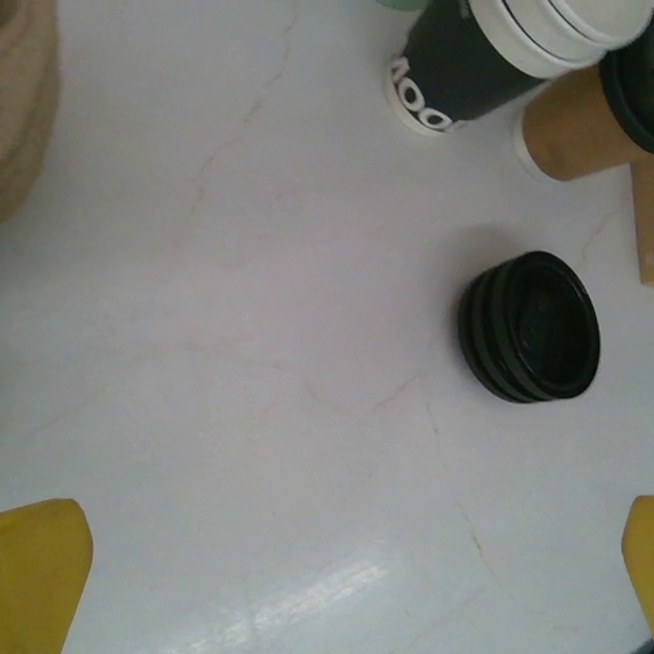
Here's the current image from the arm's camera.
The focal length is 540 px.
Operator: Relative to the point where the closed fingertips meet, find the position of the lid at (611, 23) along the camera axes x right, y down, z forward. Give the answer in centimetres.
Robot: (11.7, -17.1, 14.5)
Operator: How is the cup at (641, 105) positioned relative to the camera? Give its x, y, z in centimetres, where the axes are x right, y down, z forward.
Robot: (16.6, -12.5, 30.0)
